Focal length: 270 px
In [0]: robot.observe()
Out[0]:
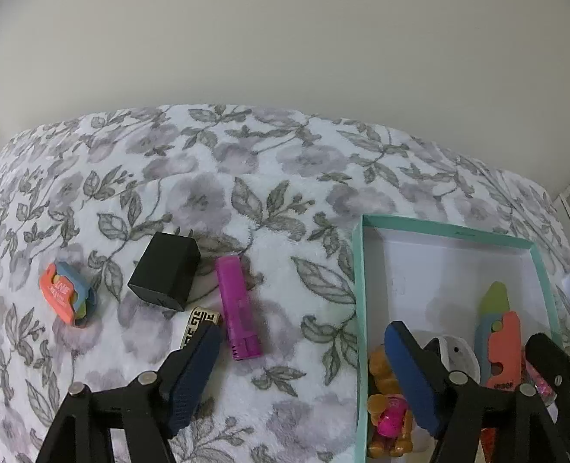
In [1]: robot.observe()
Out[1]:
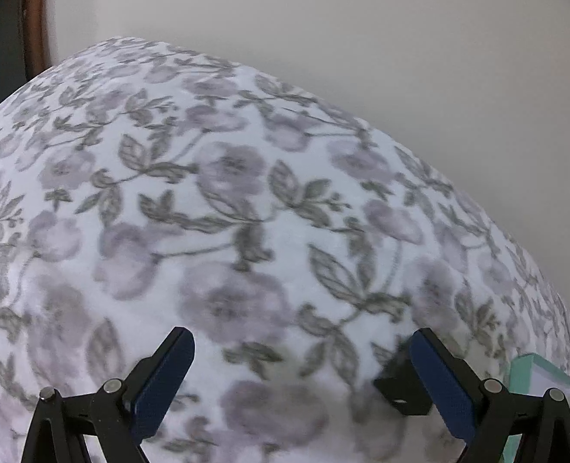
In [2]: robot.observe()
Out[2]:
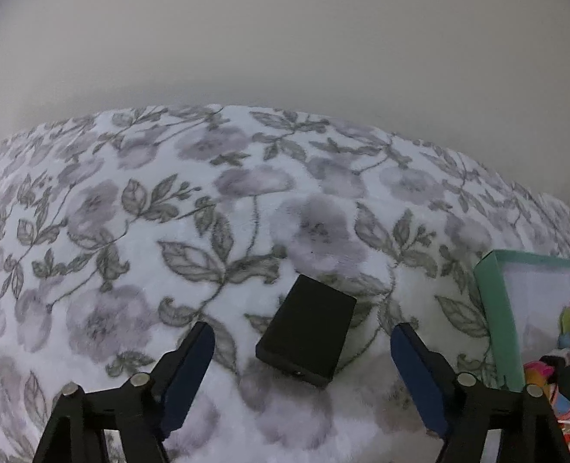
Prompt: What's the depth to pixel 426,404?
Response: ~64 millimetres

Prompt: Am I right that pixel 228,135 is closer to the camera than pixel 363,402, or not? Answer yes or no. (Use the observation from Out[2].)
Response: No

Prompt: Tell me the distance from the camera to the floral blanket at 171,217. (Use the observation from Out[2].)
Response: ~197 millimetres

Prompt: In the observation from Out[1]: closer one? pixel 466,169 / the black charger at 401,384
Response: The black charger at 401,384

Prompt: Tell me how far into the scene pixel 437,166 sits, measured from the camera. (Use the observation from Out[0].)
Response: ~296 millimetres

